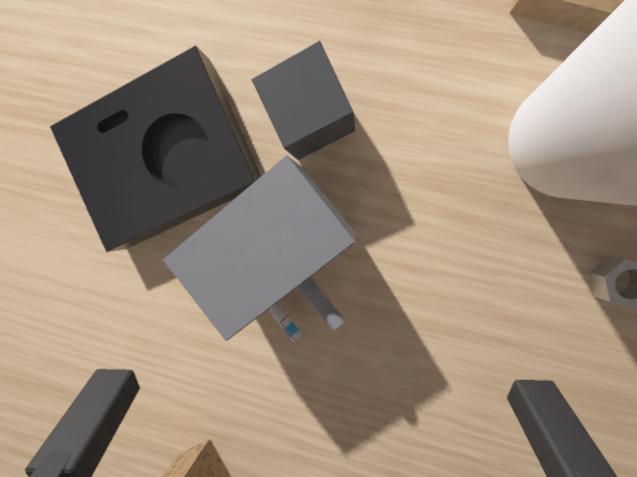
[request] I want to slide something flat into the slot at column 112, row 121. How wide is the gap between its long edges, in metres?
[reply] 0.006
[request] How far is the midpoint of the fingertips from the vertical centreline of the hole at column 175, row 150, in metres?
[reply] 0.107
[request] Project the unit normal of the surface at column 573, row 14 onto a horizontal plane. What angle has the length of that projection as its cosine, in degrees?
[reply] 0
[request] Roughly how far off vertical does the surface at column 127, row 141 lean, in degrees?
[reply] 90
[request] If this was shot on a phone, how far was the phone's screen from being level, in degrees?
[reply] 8
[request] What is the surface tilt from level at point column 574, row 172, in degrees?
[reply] 84
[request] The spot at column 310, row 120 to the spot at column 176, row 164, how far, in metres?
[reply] 0.075
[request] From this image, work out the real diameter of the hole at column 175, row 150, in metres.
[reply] 0.034
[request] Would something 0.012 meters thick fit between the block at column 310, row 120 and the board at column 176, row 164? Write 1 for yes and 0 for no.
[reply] 1
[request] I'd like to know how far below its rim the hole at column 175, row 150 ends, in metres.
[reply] 0.007
